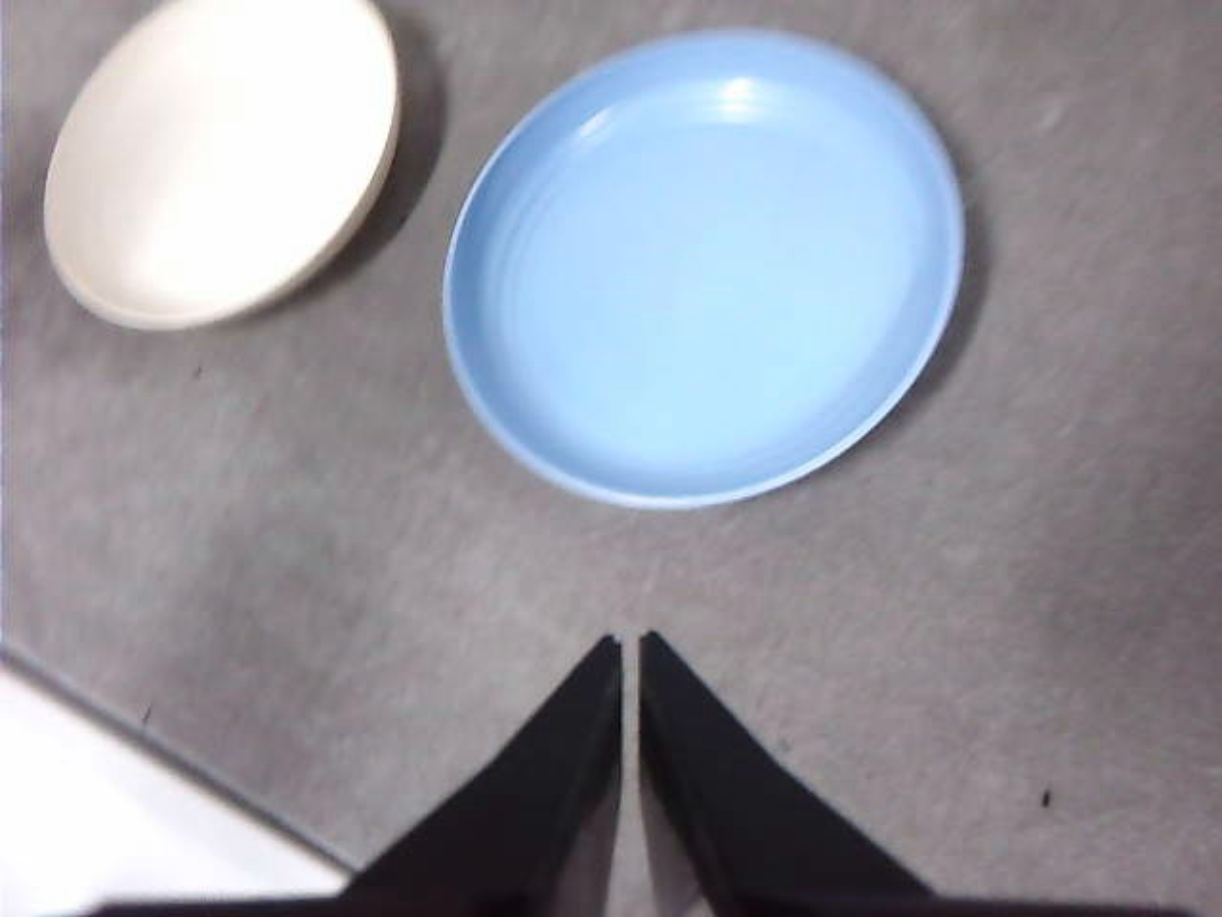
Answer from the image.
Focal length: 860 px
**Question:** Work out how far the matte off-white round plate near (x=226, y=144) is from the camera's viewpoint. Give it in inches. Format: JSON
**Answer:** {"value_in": 17.3}

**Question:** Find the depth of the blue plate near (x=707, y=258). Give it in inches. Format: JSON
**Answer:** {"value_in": 13.9}

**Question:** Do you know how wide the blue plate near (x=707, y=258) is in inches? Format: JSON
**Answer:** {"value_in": 7.8}

